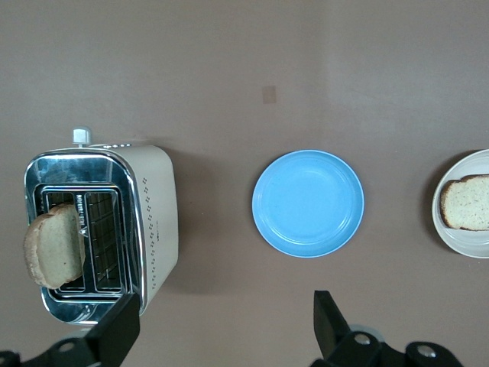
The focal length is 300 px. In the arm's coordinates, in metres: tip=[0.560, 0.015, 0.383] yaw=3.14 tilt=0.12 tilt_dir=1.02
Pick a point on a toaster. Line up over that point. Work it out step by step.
Toaster: pixel (119, 185)
Going straight down, the gripper lands at: (254, 180)
Gap right in the picture ≈ -0.164 m
Gap up in the picture ≈ 0.026 m
Picture right, in the arm's axes = (cos(yaw), sin(yaw)) = (cos(3.14), sin(3.14)) = (-1.000, 0.002)
Picture up, in the arm's axes = (-sin(yaw), cos(yaw)) = (-0.002, -1.000)
Move = gap right · picture right + gap up · picture up = -0.164 · (-1.000, 0.002) + 0.026 · (-0.002, -1.000) = (0.164, -0.026) m
New position = tip + move = (0.560, 0.015) + (0.164, -0.026) = (0.724, -0.011) m
Length of the move = √(0.164² + (-0.026)²) = 0.166 m
Lined up already (within 0.02 m)? 0.166 ≥ 0.02, so no
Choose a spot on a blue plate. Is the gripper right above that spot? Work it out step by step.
Blue plate: pixel (308, 202)
Going straight down, the gripper lands at: (254, 180)
Gap right in the picture ≈ 0.098 m
Gap up in the picture ≈ -0.043 m
Picture right, in the arm's axes = (cos(yaw), sin(yaw)) = (cos(3.14), sin(3.14)) = (-1.000, 0.002)
Picture up, in the arm's axes = (-sin(yaw), cos(yaw)) = (-0.002, -1.000)
Move = gap right · picture right + gap up · picture up = 0.098 · (-1.000, 0.002) + (-0.043) · (-0.002, -1.000) = (-0.098, 0.043) m
New position = tip + move = (0.560, 0.015) + (-0.098, 0.043) = (0.462, 0.058) m
Length of the move = √((-0.098)² + 0.043²) = 0.107 m
Lined up (within 0.02 m)? 0.107 ≥ 0.02, so no
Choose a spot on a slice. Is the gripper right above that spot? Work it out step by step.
Slice: pixel (53, 242)
Going straight down, the gripper lands at: (254, 180)
Gap right in the picture ≈ -0.249 m
Gap up in the picture ≈ -0.044 m
Picture right, in the arm's axes = (cos(yaw), sin(yaw)) = (cos(3.14), sin(3.14)) = (-1.000, 0.002)
Picture up, in the arm's axes = (-sin(yaw), cos(yaw)) = (-0.002, -1.000)
Move = gap right · picture right + gap up · picture up = -0.249 · (-1.000, 0.002) + (-0.044) · (-0.002, -1.000) = (0.249, 0.044) m
New position = tip + move = (0.560, 0.015) + (0.249, 0.044) = (0.809, 0.059) m
Length of the move = √(0.249² + 0.044²) = 0.253 m
Lined up (within 0.02 m)? 0.253 ≥ 0.02, so no
